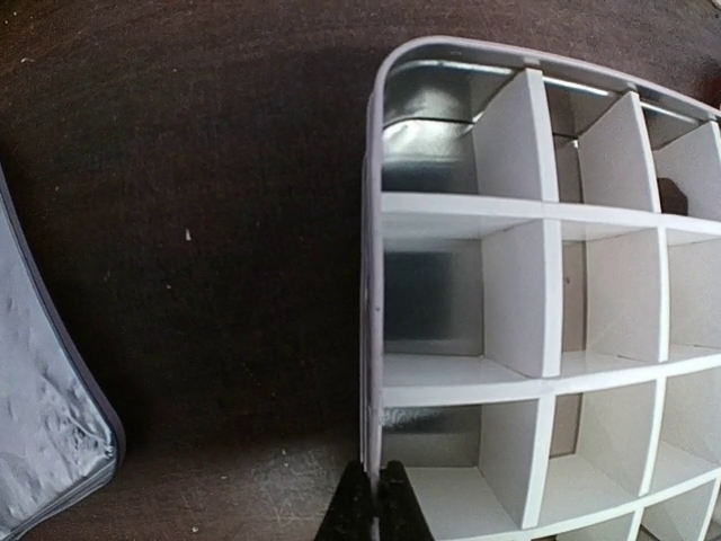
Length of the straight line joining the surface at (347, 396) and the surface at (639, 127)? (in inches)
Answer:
5.6 in
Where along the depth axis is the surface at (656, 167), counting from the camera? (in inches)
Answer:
It's 5.3 in away.
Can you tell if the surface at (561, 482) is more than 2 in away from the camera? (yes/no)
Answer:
yes
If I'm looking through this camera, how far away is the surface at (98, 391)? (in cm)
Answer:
The camera is 11.8 cm from the surface at (98, 391).
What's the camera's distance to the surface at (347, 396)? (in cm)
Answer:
Close to 14.6 cm.
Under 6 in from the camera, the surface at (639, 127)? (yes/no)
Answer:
yes
